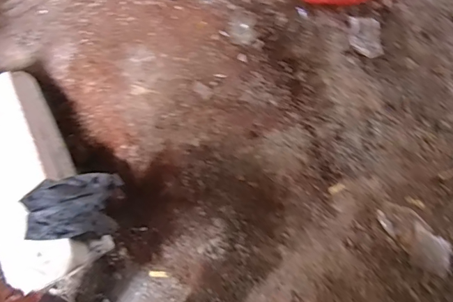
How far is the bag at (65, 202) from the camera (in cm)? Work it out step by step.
Edge pixels: (21, 198), (116, 197)
Physical size ≈ 25.6 cm
Size in the image = √((116 − 21)² + (198 − 197)²) = 95 px
Focal length ≈ 410 px
Distance = focal length × physical size ÷ size in the image = 410 × 25.6 ÷ 95 = 110.5 cm
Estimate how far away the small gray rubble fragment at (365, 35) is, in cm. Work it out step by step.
Edge pixels: (368, 17), (368, 58)
Physical size ≈ 15.7 cm
Size in the image = 58 − 17 = 41 px
Distance = focal length × physical size ÷ size in the image = 410 × 15.7 ÷ 41 = 157.0 cm
